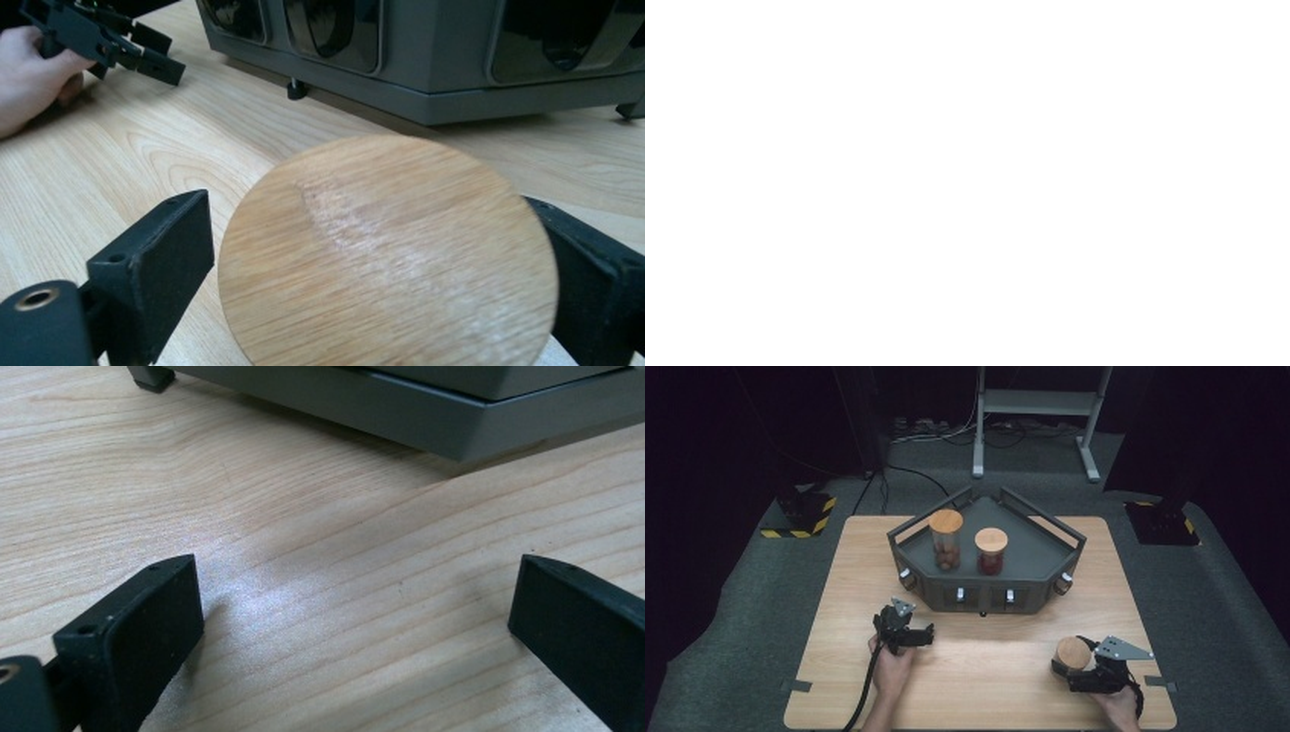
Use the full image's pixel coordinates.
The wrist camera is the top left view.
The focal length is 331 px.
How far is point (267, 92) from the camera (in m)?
0.30
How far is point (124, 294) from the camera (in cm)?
6.2
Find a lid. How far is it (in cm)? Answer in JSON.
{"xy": [388, 252], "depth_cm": 6.8}
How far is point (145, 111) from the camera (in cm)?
30.8
